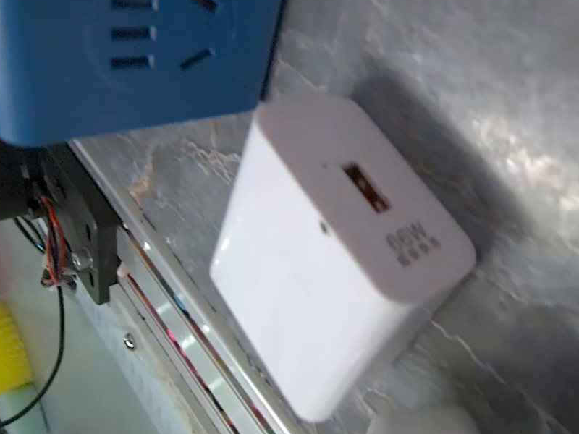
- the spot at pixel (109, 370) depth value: 36.6 cm.
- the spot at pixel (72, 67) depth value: 11.0 cm.
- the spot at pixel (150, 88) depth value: 12.0 cm.
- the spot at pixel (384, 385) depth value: 12.9 cm.
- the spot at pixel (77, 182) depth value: 28.2 cm.
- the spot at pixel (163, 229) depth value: 22.5 cm.
